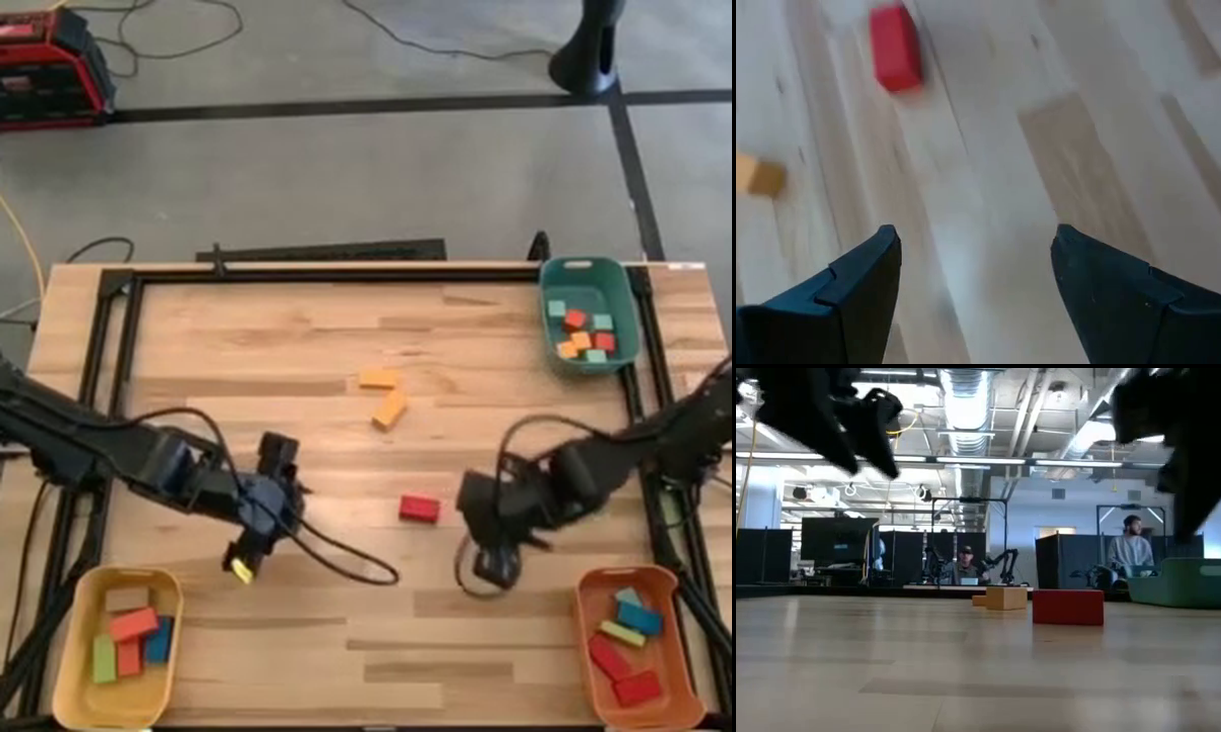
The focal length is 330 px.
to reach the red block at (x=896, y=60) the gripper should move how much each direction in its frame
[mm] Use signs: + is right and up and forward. -47, 59, 162
